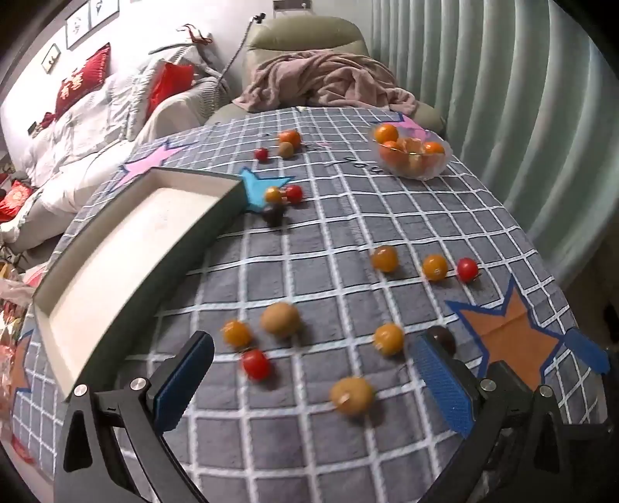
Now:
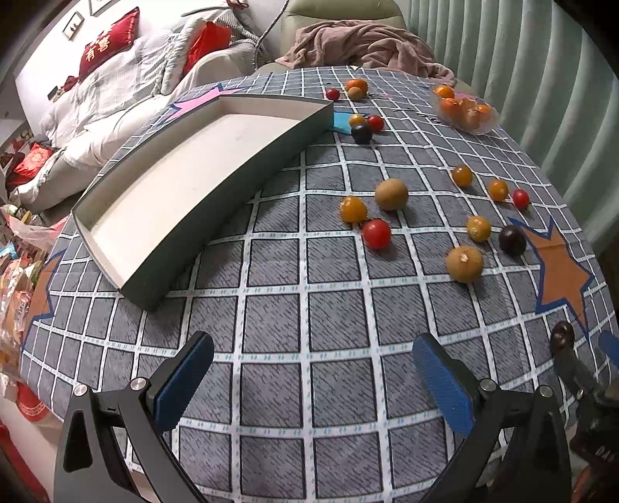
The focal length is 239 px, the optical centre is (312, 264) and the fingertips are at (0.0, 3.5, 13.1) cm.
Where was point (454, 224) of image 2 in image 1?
[362, 332]
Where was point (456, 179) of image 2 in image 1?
[377, 264]
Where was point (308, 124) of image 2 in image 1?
[217, 211]
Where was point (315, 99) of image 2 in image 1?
[232, 172]
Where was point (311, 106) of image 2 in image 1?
[226, 182]
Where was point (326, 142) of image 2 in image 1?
[236, 230]
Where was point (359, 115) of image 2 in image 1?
[280, 183]
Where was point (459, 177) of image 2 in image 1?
[380, 261]
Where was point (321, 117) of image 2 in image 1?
[233, 199]
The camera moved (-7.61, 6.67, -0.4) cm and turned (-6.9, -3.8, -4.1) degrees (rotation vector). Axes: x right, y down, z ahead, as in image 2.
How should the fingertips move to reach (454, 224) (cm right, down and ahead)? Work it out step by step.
In image 1: (362, 332)
Lens distortion: too large to triangulate
Depth by eye ≈ 17.4 cm
Right of the camera ≈ 12.0 cm
Down from the camera ≈ -3.4 cm
From the fingertips = (right, down, depth) - fingertips = (12.0, -3.4, 17.4) - (0.0, 3.5, 13.1) = (12.0, -6.9, 4.3) cm
Between the fingers? no
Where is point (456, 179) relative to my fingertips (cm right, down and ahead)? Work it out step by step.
In image 1: (377, 264)
Lens distortion: too large to triangulate
Depth by eye ≈ 19.6 cm
Right of the camera ≈ 14.4 cm
Down from the camera ≈ -8.4 cm
From the fingertips = (right, down, depth) - fingertips = (14.4, -8.4, 19.6) - (0.0, 3.5, 13.1) = (14.4, -11.9, 6.5) cm
Between the fingers? no
